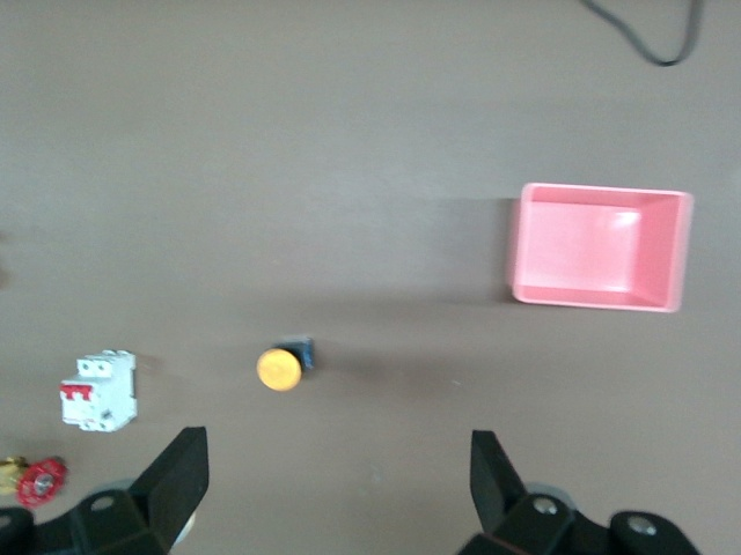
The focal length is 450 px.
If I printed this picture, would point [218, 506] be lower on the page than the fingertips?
yes
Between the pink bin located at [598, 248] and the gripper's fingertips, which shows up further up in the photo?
the pink bin located at [598, 248]
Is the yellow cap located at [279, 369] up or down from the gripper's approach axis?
down
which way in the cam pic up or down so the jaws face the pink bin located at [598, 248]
up
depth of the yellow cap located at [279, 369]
~42 cm
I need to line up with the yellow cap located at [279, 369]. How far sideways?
left 7 cm
